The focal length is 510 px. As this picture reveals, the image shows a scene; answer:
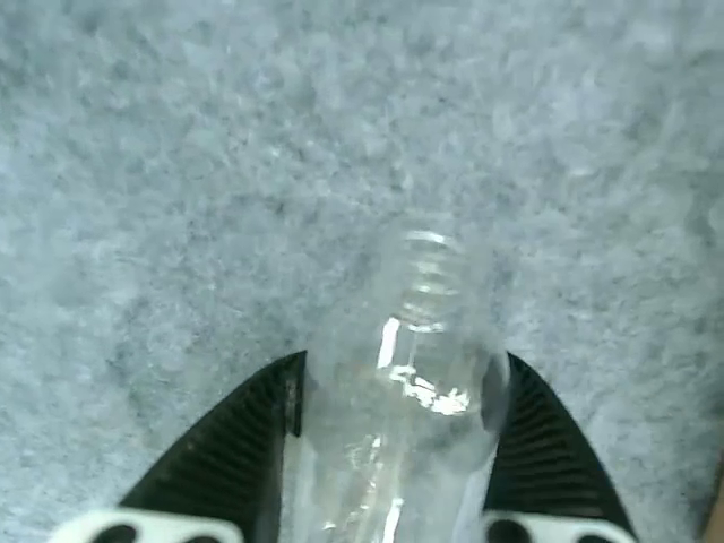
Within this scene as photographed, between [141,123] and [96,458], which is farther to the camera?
[96,458]

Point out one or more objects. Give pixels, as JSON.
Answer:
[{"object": "uncapped bottle", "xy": [424, 289]}]

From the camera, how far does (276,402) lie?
0.11 m

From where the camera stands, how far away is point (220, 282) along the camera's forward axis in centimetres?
11.8

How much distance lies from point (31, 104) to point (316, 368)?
80 millimetres

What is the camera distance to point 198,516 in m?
0.08

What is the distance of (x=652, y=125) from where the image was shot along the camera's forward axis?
3.82 inches

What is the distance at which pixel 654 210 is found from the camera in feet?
0.34

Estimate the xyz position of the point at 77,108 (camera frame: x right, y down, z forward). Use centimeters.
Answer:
(-5.8, -3.2, 10.0)

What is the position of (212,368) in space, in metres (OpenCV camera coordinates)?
(-0.042, 0.025, 0.131)

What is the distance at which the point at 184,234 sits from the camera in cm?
11.3

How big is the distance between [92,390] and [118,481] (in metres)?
0.04

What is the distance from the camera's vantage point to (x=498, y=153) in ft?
0.33

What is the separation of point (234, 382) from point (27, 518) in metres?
0.10

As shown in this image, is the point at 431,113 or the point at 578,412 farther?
the point at 578,412

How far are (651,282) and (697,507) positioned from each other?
82mm

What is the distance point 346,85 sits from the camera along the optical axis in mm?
96

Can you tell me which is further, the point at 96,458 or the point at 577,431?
the point at 96,458
